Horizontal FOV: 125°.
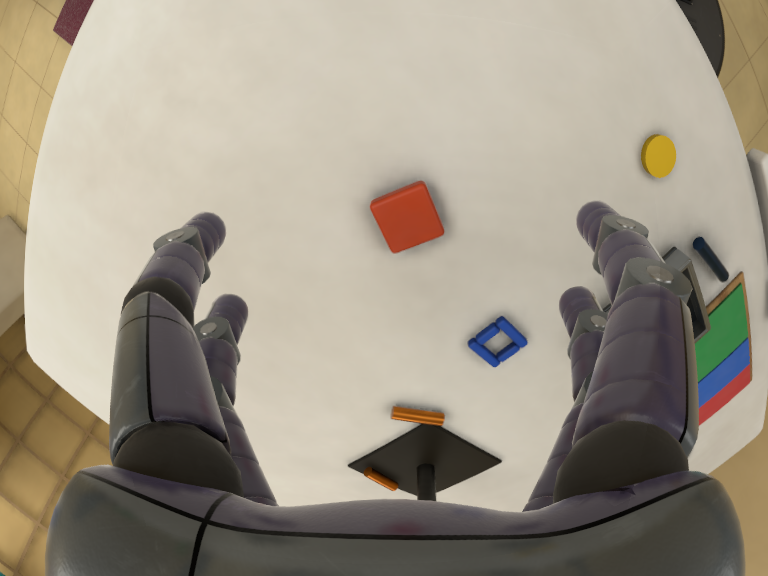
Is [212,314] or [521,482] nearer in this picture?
[212,314]

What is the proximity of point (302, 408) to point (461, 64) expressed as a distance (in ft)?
1.273

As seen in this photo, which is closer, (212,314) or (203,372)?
(203,372)

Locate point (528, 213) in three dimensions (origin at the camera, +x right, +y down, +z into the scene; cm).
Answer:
(11.7, -6.0, 26.4)

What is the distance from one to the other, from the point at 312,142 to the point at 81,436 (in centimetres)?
206.4

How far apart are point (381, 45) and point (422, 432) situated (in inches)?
15.84

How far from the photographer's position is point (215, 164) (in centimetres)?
25.1

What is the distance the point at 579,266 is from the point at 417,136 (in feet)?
0.605

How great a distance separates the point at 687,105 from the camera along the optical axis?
0.196 meters

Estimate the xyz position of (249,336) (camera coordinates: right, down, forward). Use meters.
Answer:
(-0.139, 0.050, 0.343)

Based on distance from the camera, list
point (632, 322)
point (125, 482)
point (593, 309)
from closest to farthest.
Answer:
point (125, 482), point (632, 322), point (593, 309)

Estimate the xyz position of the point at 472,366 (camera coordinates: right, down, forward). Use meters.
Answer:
(0.092, 0.082, 0.351)

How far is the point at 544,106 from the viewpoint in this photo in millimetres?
218

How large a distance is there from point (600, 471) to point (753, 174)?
45.6 cm

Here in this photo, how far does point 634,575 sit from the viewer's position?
0.019 m

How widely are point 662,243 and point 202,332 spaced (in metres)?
0.379

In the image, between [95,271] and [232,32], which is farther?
[95,271]

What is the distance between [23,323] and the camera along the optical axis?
4.213 feet

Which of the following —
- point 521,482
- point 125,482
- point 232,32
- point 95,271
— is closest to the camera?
point 125,482

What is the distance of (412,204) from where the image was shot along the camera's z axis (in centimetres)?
24.9

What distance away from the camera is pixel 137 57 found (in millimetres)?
198

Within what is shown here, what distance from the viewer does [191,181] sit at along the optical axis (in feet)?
0.847

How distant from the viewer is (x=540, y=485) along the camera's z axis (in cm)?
7.9
